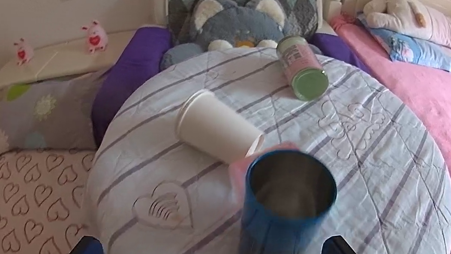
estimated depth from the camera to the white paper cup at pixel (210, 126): 300 mm
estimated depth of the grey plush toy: 935 mm
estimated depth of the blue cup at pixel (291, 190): 200 mm
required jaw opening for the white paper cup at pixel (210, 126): 60 mm
